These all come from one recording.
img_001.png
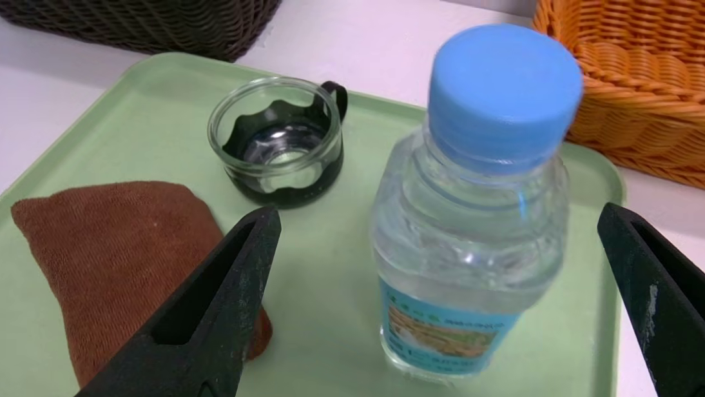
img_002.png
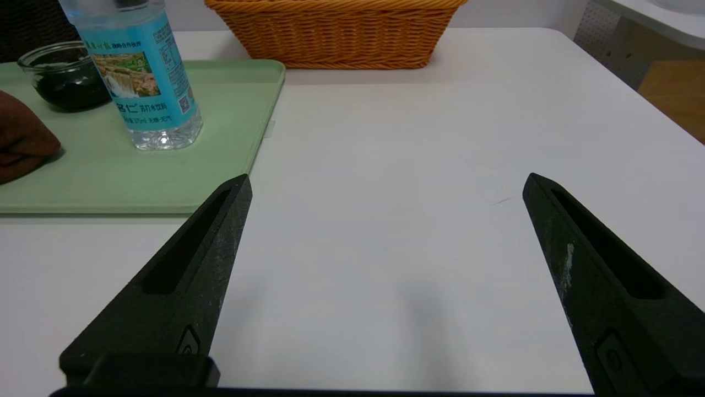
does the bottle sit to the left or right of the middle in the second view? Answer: Left
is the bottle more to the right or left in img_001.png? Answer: Right
